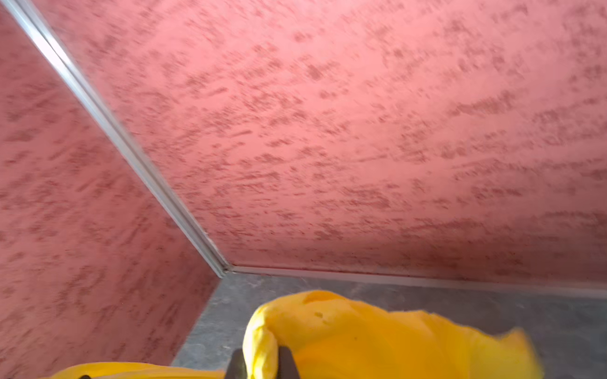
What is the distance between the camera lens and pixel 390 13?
0.394 metres

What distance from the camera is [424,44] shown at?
0.405 m

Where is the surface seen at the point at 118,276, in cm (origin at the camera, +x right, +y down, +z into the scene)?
(-46.3, 20.5, 72.7)

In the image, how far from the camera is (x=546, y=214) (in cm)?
50.0

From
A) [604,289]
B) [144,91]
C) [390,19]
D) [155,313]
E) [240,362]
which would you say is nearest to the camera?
[240,362]

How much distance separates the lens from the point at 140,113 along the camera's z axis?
0.686 meters

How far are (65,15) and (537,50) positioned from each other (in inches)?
30.83

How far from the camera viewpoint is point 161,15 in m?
0.496

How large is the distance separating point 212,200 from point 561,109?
669mm

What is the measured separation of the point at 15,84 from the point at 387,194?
2.573ft

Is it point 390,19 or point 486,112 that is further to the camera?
point 486,112

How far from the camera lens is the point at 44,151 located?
0.617 m

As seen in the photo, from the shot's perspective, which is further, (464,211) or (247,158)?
(247,158)

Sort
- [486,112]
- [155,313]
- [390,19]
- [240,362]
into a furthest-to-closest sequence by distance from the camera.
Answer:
[155,313]
[486,112]
[390,19]
[240,362]

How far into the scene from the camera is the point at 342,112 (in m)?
0.501

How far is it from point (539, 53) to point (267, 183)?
18.09 inches

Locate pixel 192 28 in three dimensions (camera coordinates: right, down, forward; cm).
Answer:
(-18.4, -24.7, 49.4)

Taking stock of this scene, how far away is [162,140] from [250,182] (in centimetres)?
24.4

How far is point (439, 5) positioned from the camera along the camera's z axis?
37.6cm

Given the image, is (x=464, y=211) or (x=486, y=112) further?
(x=464, y=211)

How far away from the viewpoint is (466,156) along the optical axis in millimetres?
483

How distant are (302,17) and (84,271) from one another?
2.239ft

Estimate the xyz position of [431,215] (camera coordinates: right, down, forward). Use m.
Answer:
(0.210, 0.041, 0.573)
